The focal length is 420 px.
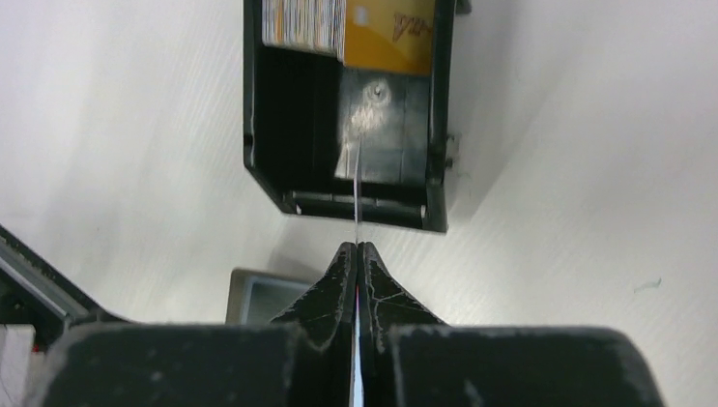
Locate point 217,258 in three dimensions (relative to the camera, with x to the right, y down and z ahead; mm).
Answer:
(-126, 49, 372)

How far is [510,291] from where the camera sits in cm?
29.4

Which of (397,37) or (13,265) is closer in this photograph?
(397,37)

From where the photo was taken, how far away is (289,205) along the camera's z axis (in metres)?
0.29

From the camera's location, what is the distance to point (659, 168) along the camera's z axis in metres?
0.25

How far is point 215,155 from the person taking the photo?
1.164ft

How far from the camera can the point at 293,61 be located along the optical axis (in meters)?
0.28

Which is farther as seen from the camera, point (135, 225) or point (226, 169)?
point (135, 225)

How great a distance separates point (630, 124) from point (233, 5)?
0.29m

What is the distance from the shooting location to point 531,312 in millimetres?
291

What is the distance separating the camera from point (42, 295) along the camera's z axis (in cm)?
45.2

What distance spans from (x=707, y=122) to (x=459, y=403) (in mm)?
294

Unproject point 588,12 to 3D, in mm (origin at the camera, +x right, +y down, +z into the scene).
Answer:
(139, -116, 251)

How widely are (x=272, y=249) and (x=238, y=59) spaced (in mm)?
157

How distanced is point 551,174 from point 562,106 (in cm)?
4.4

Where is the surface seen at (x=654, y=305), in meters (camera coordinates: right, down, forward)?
(0.190, 0.065, 0.265)

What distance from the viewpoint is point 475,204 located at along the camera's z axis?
0.957ft

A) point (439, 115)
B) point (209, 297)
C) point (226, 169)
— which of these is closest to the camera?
point (439, 115)

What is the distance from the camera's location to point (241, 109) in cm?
34.0

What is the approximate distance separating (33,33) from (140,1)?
135 mm

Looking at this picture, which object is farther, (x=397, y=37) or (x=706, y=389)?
(x=706, y=389)

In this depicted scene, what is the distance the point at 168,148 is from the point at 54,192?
0.520 feet

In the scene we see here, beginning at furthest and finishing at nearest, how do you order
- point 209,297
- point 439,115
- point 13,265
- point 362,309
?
point 13,265 > point 209,297 > point 439,115 > point 362,309
